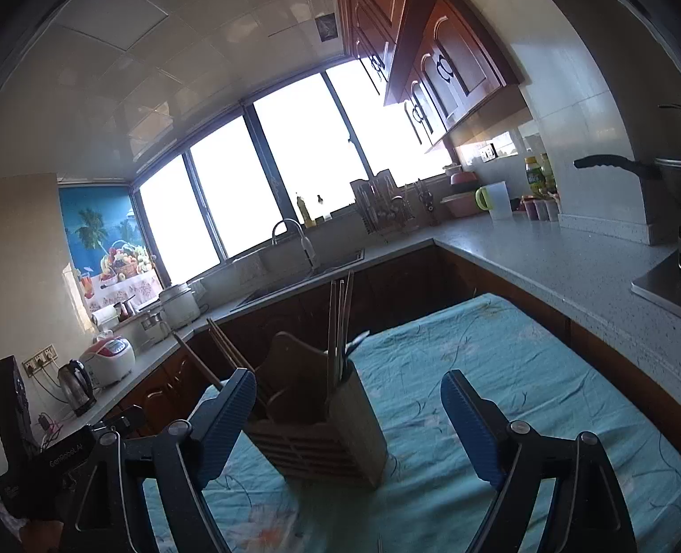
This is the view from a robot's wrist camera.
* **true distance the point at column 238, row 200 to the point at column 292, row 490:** 209 cm
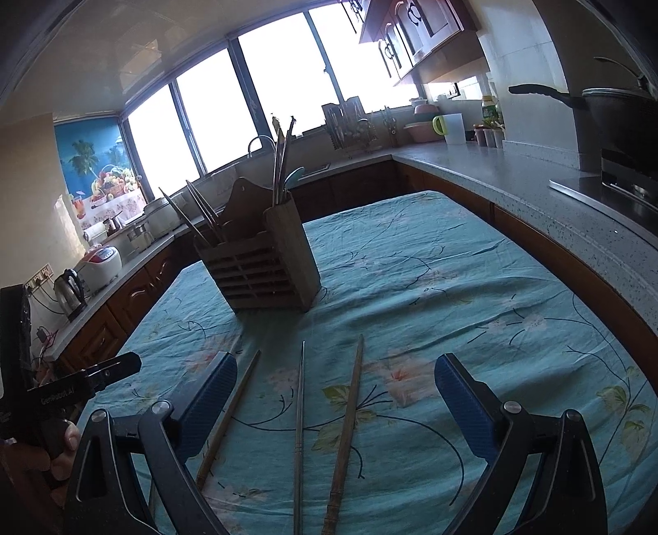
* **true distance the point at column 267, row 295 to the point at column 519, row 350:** 30 cm
